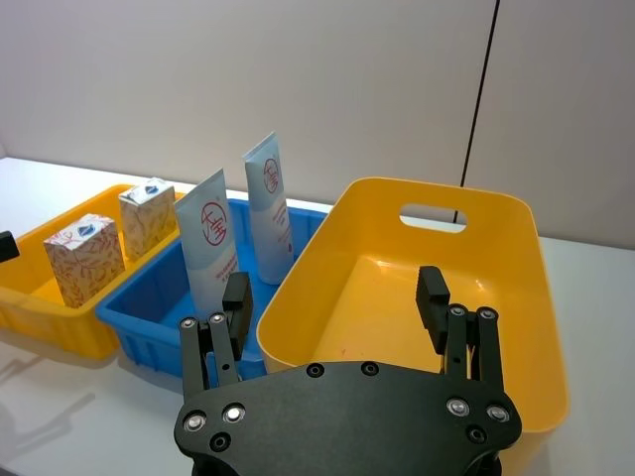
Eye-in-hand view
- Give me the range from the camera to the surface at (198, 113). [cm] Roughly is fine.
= 66
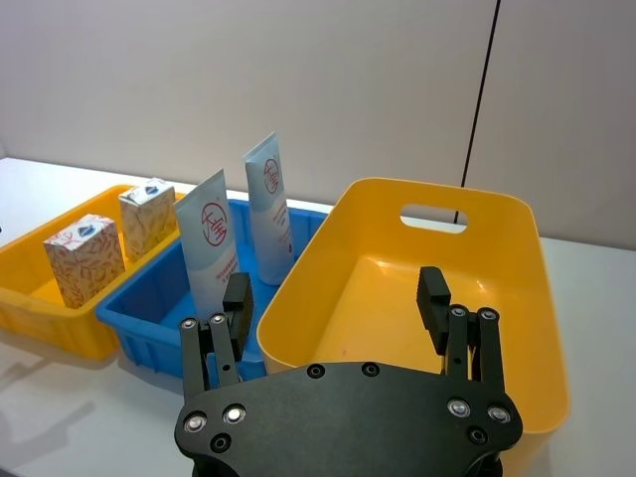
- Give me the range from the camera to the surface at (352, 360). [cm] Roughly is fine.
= 38
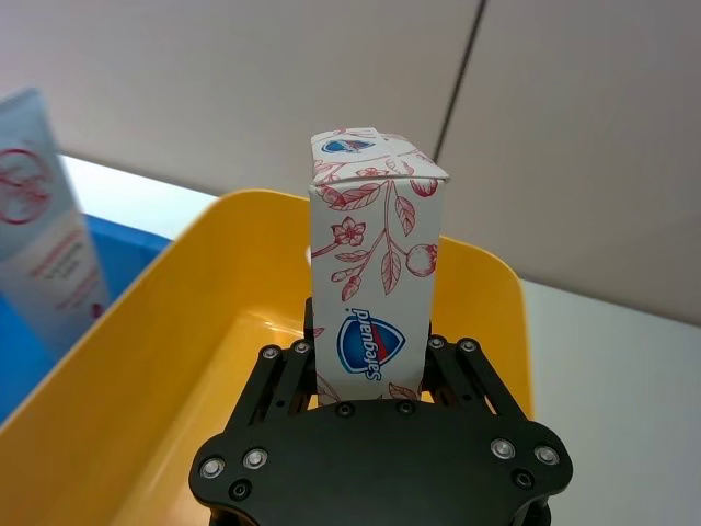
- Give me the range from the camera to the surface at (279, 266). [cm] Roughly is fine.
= 32
